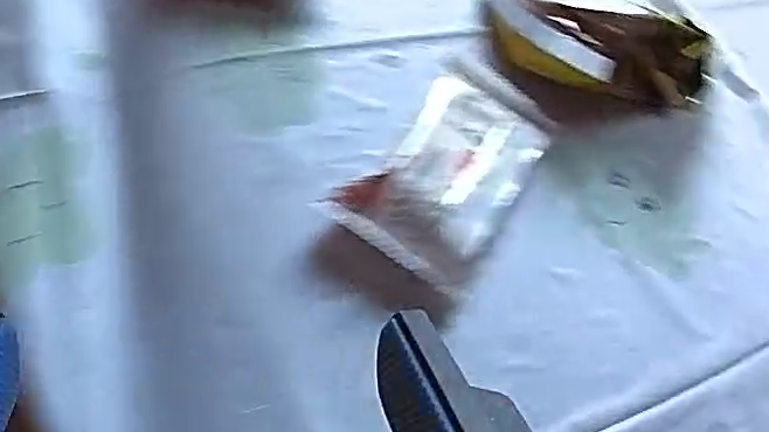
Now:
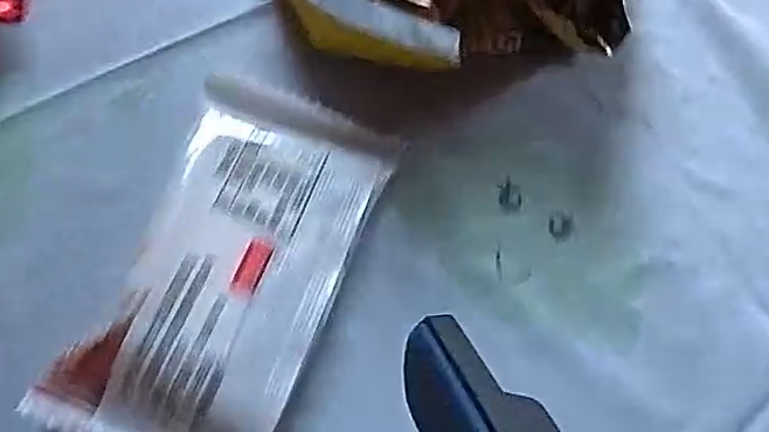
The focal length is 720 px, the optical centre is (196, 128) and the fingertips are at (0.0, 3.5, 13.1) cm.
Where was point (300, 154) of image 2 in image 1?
[499, 114]
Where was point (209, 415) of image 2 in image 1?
[437, 233]
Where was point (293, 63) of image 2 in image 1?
[498, 67]
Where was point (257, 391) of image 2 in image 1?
[467, 230]
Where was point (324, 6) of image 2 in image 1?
[526, 34]
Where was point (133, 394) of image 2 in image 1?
[390, 211]
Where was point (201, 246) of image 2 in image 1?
[438, 143]
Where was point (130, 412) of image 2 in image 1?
[387, 221]
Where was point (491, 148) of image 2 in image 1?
[611, 149]
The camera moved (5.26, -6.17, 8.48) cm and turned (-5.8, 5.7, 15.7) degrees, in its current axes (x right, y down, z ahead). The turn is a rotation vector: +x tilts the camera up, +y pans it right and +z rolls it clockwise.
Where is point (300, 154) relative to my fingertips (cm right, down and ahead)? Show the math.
Match in image 1: (499, 114)
Lens distortion: noticeable, but triangulation still works here
Without the rotation = (499, 114) rotated by (5.8, -5.7, -15.7) degrees = (397, -27)
Shift in y = -27 - 154 = -181 px
Pixels from centre = -27 - 128 = -155 px
Depth = (focal length * move down - pixels from centre * move ahead) / shift = (720 * (-6.17) - (-155) * 8.48) / (-181) = (-4442.4 - (-1314.4)) / (-181) = -3128 / (-181) = 17.3 cm
Right of the camera = (x - centre x) * depth / focal length = (300 - 196) * 17.3 / 720 = 2.5 cm
Down from the camera = (y - centre y) * depth / focal length = (154 - 128) * 17.3 / 720 = 0.6 cm
From the fingertips = (right, down, depth) - fingertips = (2.5, 0.6, 17.3) - (0.0, 3.5, 13.1) = (2.5, -2.9, 4.2) cm
Is that point where the fingertips would close? no
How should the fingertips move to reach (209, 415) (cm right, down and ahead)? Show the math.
Match in image 1: (437, 233)
Lens distortion: noticeable, but triangulation still works here
Without the rotation = (437, 233) rotated by (5.8, -5.7, -15.7) degrees = (368, 101)
Shift in y = 101 - 415 = -314 px
Pixels from centre = 101 - 128 = -27 px
Depth = (focal length * move down - pixels from centre * move ahead) / shift = (720 * (-6.17) - (-27) * 8.48) / (-314) = (-4442.4 - (-228.96)) / (-314) = -4213.44 / (-314) = 13.4 cm
Right of the camera ≈ 0.3 cm
Down from the camera ≈ 5.7 cm
From the fingertips = (right, down, depth) - fingertips = (0.3, 5.7, 13.4) - (0.0, 3.5, 13.1) = (0.3, 2.2, 0.3) cm
Is that point where the fingertips would close? no
